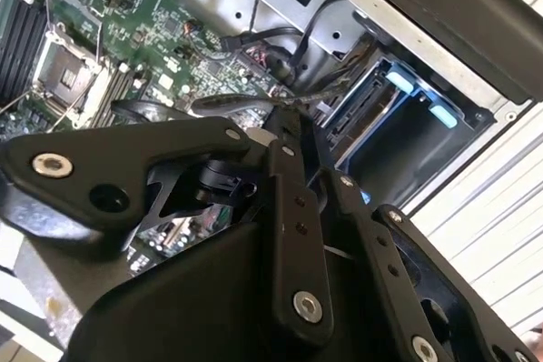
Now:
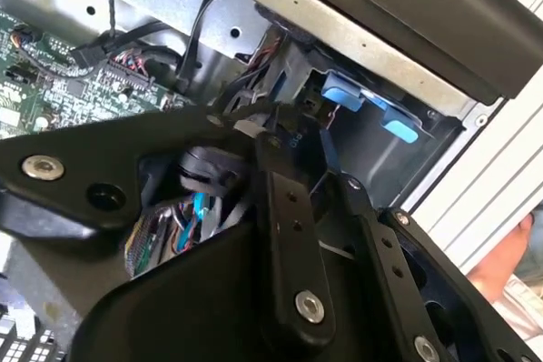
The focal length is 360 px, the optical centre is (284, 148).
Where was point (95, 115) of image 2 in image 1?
[221, 91]
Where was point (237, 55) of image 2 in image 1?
[334, 52]
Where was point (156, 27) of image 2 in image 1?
[280, 32]
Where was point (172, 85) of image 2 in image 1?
[281, 79]
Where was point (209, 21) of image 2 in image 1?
[319, 24]
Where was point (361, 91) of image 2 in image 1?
[417, 81]
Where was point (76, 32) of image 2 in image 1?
[225, 29]
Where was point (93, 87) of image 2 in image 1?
[225, 70]
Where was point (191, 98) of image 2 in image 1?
[293, 91]
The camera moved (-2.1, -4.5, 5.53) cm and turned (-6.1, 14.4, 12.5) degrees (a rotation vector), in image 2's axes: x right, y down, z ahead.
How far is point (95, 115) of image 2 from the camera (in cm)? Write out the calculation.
In image 1: (221, 91)
Lens distortion: small
Without the rotation = (221, 91) rotated by (6.1, -14.4, -12.5) degrees = (102, 72)
Shift in y = 72 - 115 = -43 px
Pixels from centre = 72 - 148 = -76 px
Depth = (focal length · move down - pixels from centre · move ahead) / shift = (360 · (-4.5) - (-76) · 5.53) / (-43) = (-1620 - (-420.28)) / (-43) = -1199.72 / (-43) = 27.9 cm
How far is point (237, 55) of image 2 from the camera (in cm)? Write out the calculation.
In image 1: (334, 52)
Lens distortion: small
Without the rotation = (334, 52) rotated by (6.1, -14.4, -12.5) degrees = (217, 10)
Shift in y = 10 - 55 = -45 px
Pixels from centre = 10 - 148 = -138 px
Depth = (focal length · move down - pixels from centre · move ahead) / shift = (360 · (-4.5) - (-138) · 5.53) / (-45) = (-1620 - (-763.14)) / (-45) = -856.86 / (-45) = 19.0 cm
